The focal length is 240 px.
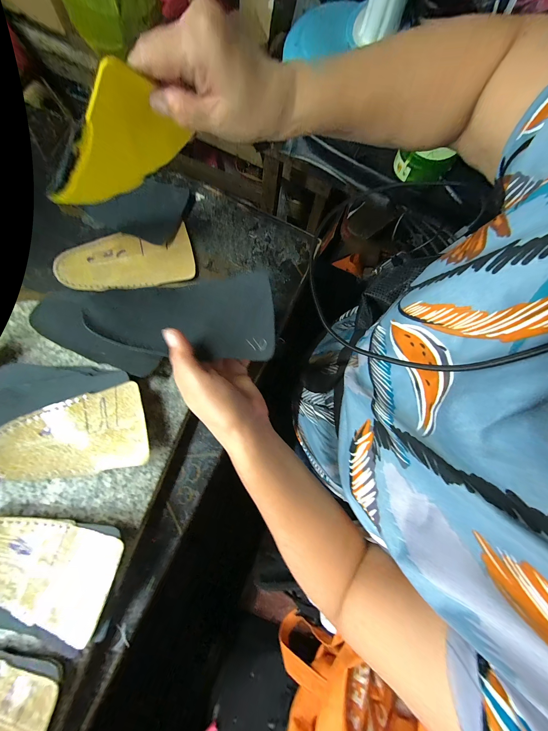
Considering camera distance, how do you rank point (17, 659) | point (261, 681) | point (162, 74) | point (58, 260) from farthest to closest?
point (261, 681) → point (58, 260) → point (17, 659) → point (162, 74)

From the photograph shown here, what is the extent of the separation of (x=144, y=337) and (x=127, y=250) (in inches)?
6.87

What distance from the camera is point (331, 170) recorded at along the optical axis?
51.1 cm

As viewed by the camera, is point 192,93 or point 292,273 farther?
point 292,273

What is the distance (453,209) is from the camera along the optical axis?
1.560ft

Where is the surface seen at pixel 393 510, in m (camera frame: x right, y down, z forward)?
(0.094, 0.114, 0.188)

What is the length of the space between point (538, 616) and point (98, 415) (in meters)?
0.34

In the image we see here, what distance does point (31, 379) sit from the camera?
248 mm

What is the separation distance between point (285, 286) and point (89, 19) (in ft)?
3.01

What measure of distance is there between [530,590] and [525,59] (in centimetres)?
36.8

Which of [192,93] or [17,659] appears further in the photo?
[17,659]

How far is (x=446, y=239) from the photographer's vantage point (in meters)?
0.36

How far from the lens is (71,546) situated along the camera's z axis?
0.22 metres

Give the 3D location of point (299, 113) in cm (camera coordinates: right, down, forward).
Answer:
(2.2, -21.7, 20.6)

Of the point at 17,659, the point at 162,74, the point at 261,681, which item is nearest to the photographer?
the point at 162,74

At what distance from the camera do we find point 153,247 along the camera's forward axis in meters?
0.32

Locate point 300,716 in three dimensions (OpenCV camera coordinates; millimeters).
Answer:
(37, 500, 340)

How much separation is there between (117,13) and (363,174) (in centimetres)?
71.1

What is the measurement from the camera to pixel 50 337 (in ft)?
0.83

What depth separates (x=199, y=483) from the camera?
0.27m

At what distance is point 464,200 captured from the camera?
460mm

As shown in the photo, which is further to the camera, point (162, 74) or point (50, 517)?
point (50, 517)

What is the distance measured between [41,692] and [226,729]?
0.39 m
